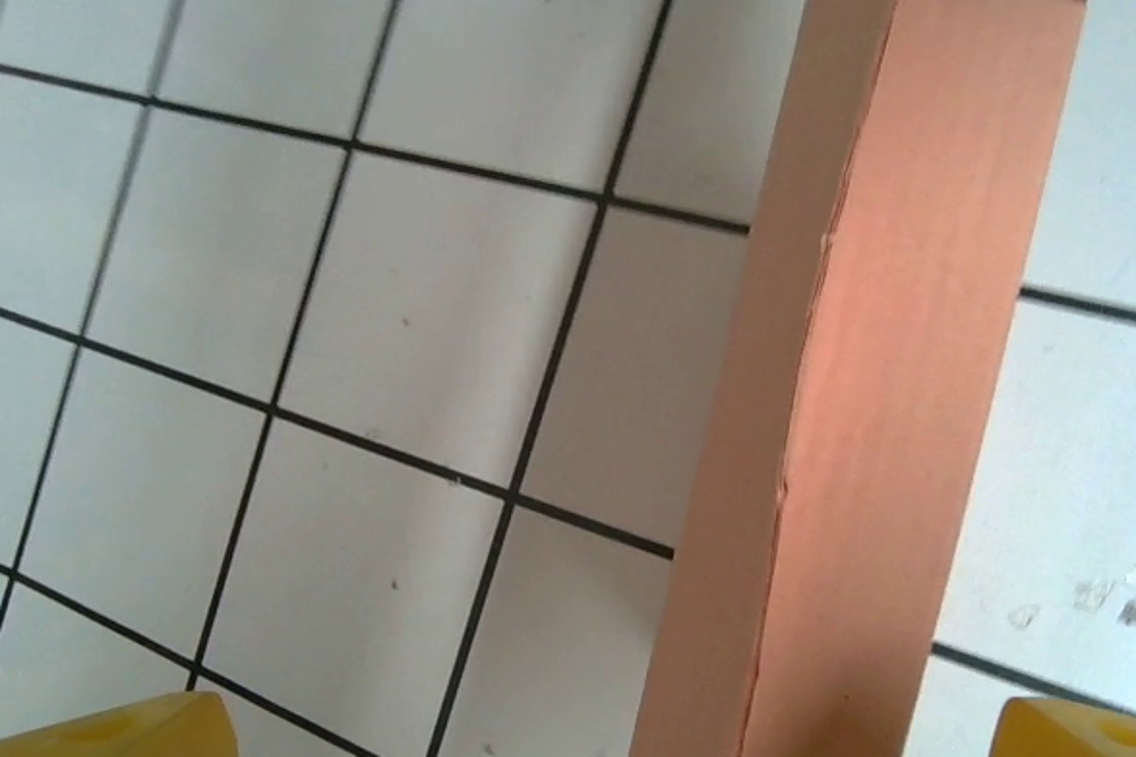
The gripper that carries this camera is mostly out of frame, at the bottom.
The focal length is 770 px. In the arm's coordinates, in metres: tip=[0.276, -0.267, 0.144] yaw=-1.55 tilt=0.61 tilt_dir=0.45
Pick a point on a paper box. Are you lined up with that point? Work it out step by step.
Paper box: at (856, 432)
Going straight down, the gripper lands at: (659, 689)
Gap right in the picture: about 0.030 m
Gap up in the picture: about 0.039 m
Picture right, in the arm's axes = (cos(yaw), sin(yaw)) = (cos(-1.55), sin(-1.55)) = (0.021, -1.000)
Picture up, in the arm's axes = (-sin(yaw), cos(yaw)) = (1.000, 0.021)
Move = gap right * picture right + gap up * picture up = 0.030 * (0.021, -1.000) + 0.039 * (1.000, 0.021) = (0.040, -0.029) m
Target = tip + move = (0.276, -0.267) + (0.040, -0.029) = (0.316, -0.296) m
Distance to move = sqrt(0.040^2 + (-0.029)^2) = 0.049 m
Lined up (within 0.02 m)? 0.049 >= 0.02, so no
